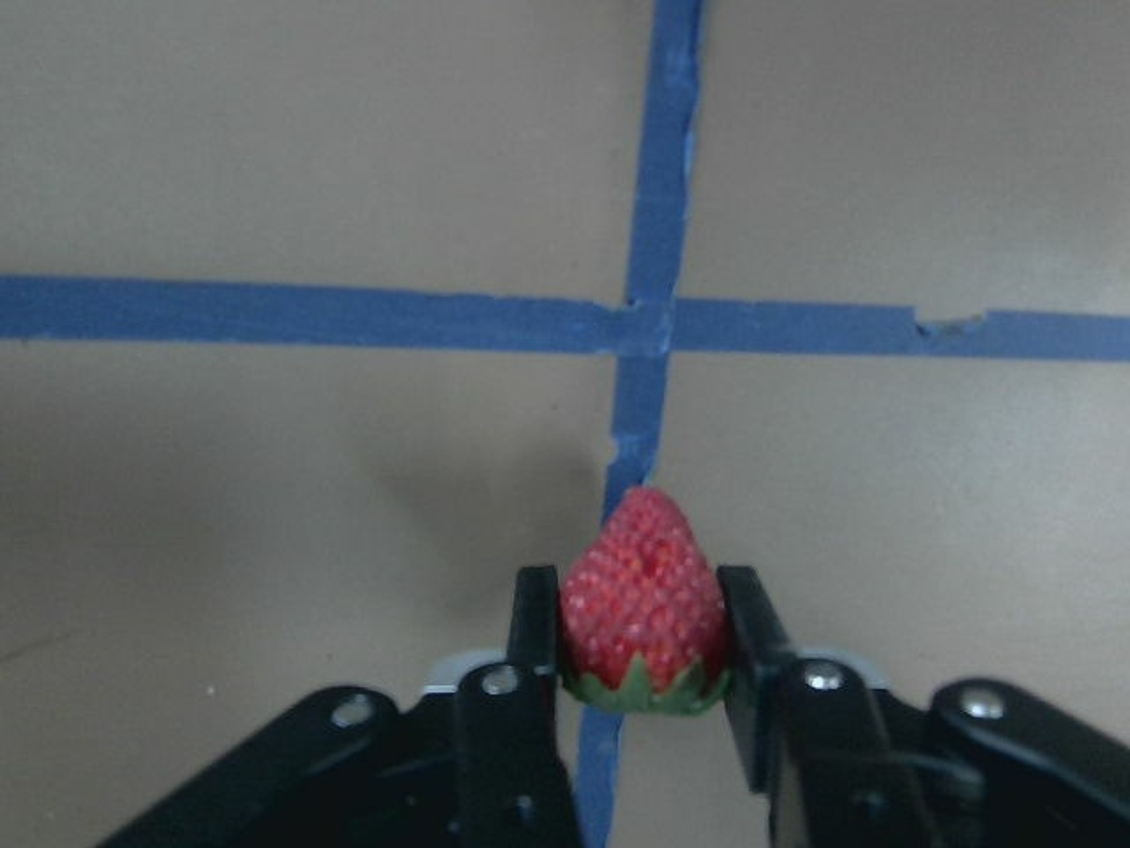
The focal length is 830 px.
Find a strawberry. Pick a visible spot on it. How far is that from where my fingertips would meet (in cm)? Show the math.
Where the fingertips would meet: at (638, 622), depth ≈ 15.9 cm
Strawberry: at (645, 628), depth ≈ 13.5 cm
Forward = object depth − fingertip depth = 13.5 − 15.9 = -2.4 cm
Right of the fingertips ≈ -0.1 cm
Down from the fingertips ≈ -0.5 cm
Straight-line distance = √(forward² + right² + down²) = √((-2.4)² + (-0.1)² + (-0.5)²) = 2.5 cm
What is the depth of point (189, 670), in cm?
15.1
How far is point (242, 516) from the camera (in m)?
0.144
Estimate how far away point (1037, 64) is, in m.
0.149
